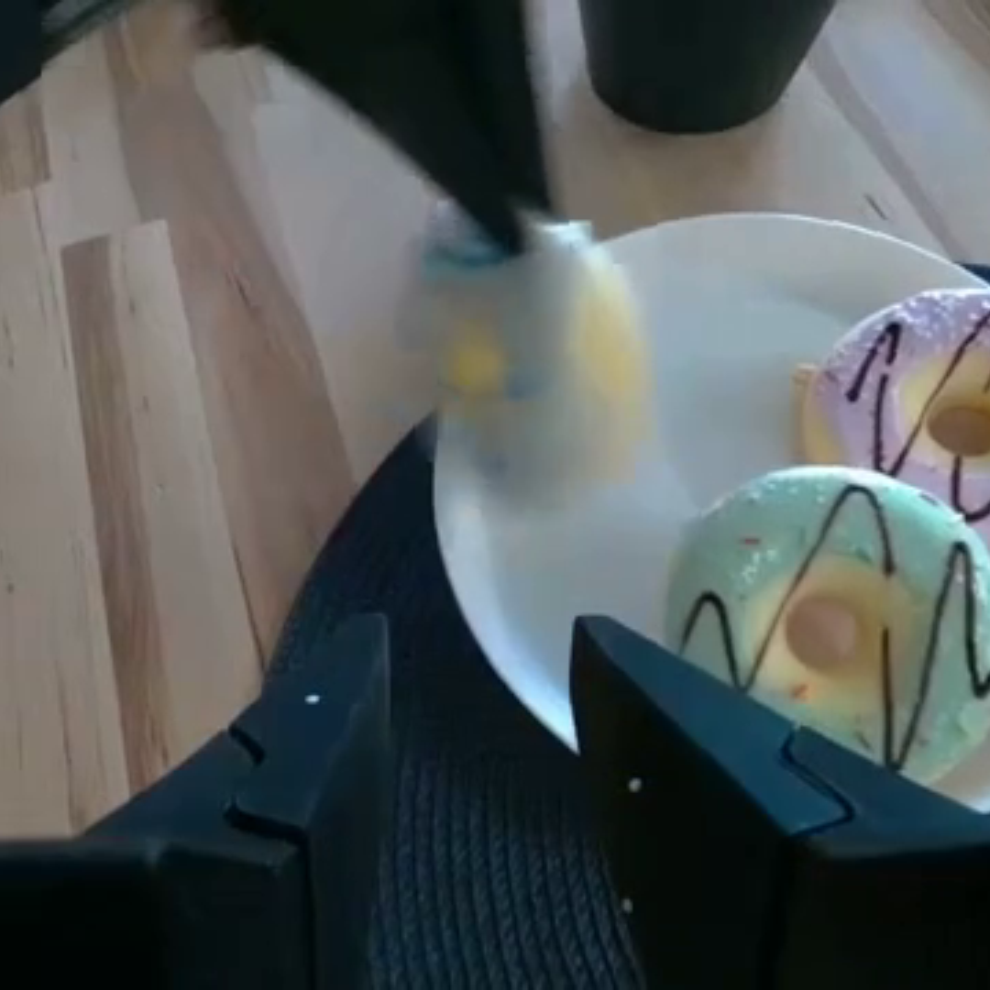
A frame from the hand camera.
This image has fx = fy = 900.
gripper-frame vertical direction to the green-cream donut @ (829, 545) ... Down
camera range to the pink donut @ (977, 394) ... 24.3 centimetres
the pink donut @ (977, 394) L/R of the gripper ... Right
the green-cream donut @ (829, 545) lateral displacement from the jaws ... 9.3 centimetres right
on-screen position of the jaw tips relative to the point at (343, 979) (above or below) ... Above
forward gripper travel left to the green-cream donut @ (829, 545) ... 10.4 centimetres
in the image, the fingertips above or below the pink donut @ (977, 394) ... Below
